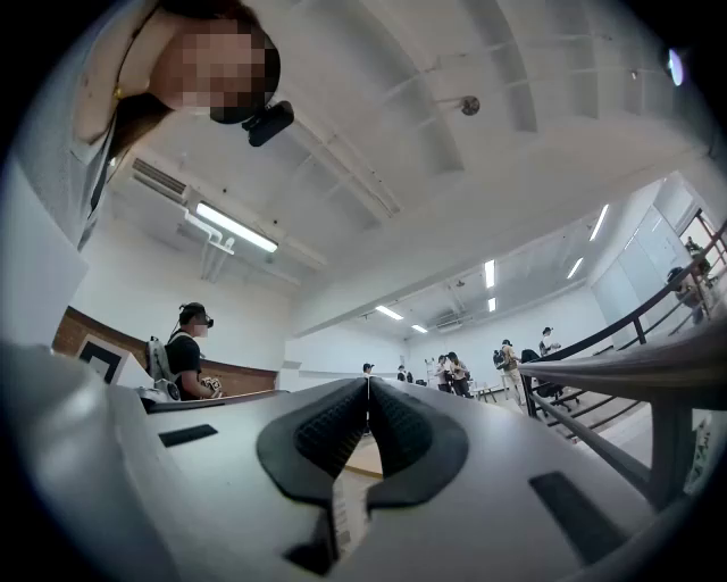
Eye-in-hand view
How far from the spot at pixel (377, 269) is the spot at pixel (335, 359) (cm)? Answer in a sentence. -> The spot at pixel (335, 359) and the spot at pixel (377, 269) sit about 306 cm from each other.
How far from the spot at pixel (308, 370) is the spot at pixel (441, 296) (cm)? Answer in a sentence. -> A string stretched from the spot at pixel (441, 296) to the spot at pixel (308, 370) would measure 452 cm.
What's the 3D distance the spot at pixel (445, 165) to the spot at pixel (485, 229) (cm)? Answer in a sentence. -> The actual distance between the spot at pixel (445, 165) and the spot at pixel (485, 229) is close to 125 cm.
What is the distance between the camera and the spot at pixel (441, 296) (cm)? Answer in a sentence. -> The spot at pixel (441, 296) is at a depth of 542 cm.
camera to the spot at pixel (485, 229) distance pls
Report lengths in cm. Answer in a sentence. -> From the lens, the spot at pixel (485, 229) is about 173 cm away.
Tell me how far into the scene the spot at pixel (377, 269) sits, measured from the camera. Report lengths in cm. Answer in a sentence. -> The spot at pixel (377, 269) sits 259 cm from the camera.
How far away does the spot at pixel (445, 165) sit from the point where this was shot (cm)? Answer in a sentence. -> The range from the camera to the spot at pixel (445, 165) is 211 cm.
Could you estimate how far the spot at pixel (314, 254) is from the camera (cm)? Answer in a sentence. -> From the viewpoint of this photo, the spot at pixel (314, 254) is 324 cm away.
